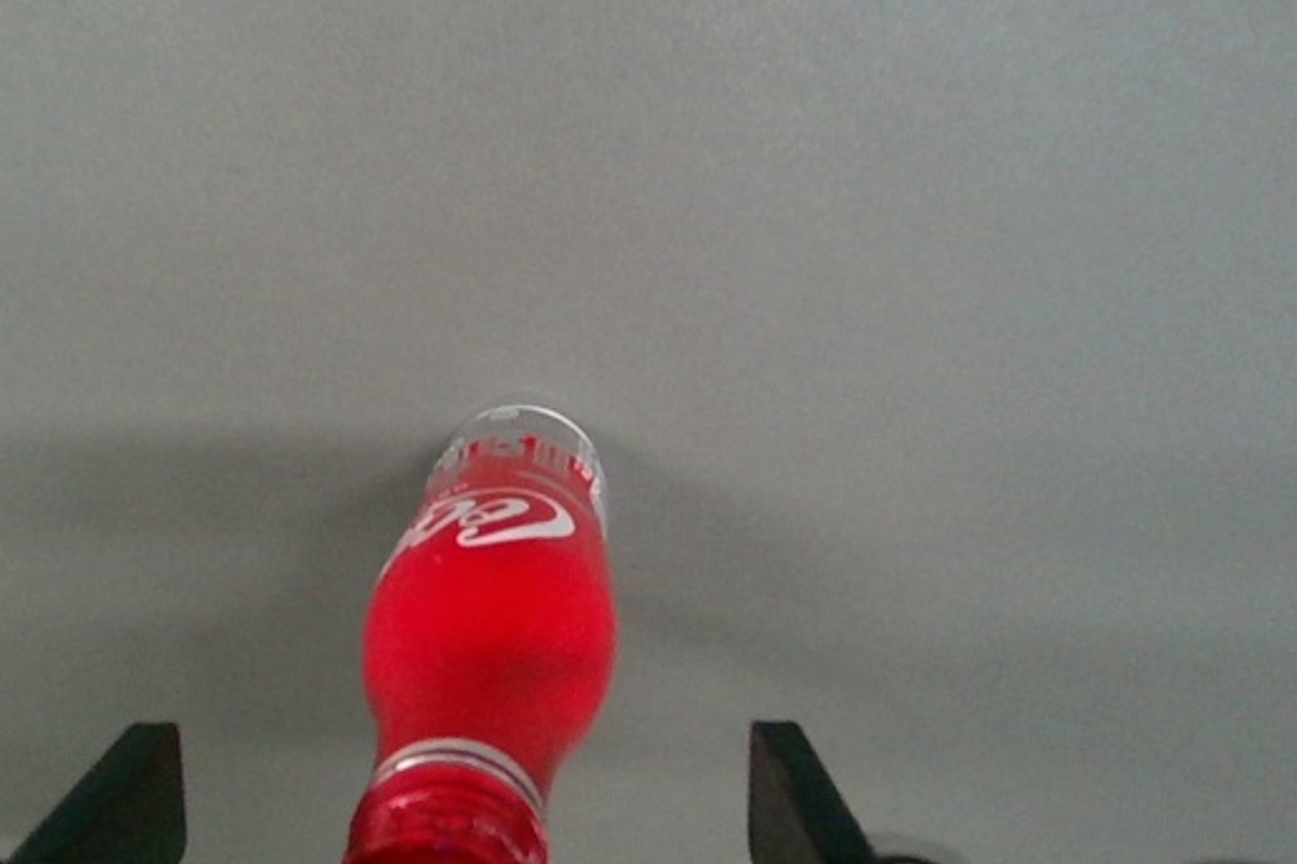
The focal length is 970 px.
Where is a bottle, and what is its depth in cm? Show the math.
Position in the image: (489, 633)
Edges: (366, 690), (594, 714)
Size in the image = √((594 − 366)² + (714 − 690)²) = 229 px
Real size ≈ 3.8 cm
Depth = focal length × real size / size in the image = 970 × 3.8 / 229 = 16.1 cm
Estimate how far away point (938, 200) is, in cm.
28.1
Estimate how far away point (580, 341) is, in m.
0.293
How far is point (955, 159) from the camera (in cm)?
27.8
